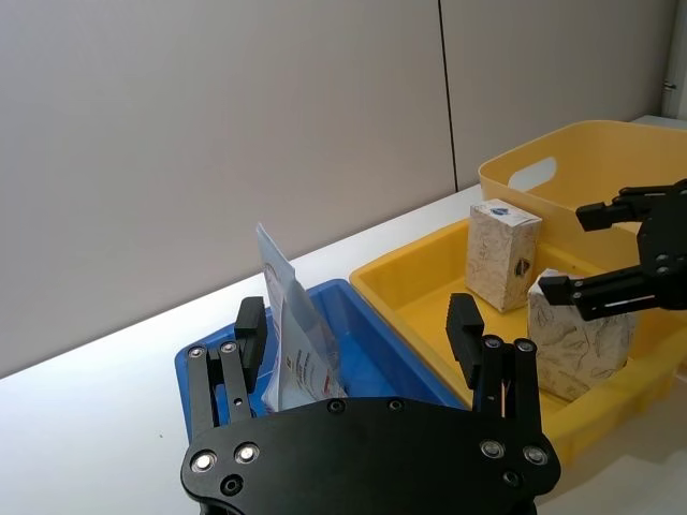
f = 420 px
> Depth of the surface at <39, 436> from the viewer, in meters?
Roughly 0.44 meters.
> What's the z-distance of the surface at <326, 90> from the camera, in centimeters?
Roughly 56 centimeters.
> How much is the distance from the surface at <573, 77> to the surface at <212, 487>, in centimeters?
Roughly 83 centimeters.
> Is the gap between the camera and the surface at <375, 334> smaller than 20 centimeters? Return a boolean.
False
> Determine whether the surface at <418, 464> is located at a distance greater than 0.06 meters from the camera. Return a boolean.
True
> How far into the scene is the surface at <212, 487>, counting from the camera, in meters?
Roughly 0.10 meters.
